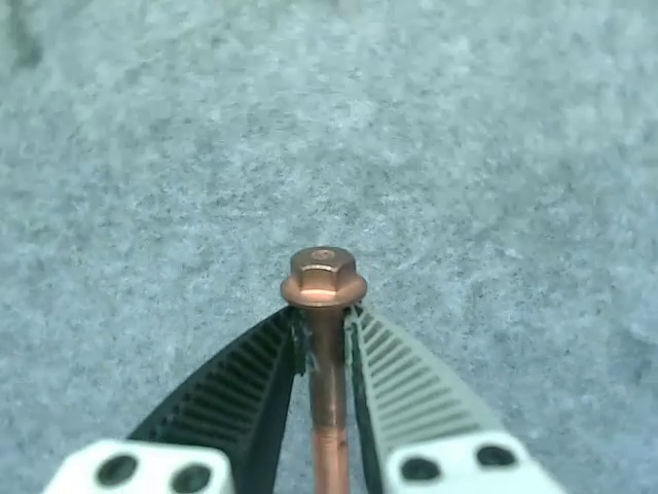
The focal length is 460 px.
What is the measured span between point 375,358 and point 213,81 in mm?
117

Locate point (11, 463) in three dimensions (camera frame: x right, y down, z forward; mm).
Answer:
(-145, 99, 211)

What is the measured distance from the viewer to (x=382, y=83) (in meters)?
0.165

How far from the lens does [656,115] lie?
16.3 cm

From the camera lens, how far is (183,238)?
0.181m

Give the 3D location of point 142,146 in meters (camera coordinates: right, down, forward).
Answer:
(-0.070, -0.037, 0.174)

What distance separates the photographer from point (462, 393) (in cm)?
9.0

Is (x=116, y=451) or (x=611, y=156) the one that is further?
(x=611, y=156)

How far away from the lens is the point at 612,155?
0.547 feet

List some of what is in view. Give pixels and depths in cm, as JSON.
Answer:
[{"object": "copper bolt", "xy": [324, 339], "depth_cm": 11.4}]

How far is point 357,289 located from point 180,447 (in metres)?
0.051

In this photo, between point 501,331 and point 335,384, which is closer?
point 335,384

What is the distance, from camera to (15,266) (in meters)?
0.188

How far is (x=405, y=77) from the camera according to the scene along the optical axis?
0.538ft

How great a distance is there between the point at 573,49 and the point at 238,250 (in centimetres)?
13.9

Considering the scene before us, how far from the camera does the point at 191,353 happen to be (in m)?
0.193

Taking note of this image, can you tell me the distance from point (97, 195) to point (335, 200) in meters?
0.092

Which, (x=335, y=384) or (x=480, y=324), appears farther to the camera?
(x=480, y=324)
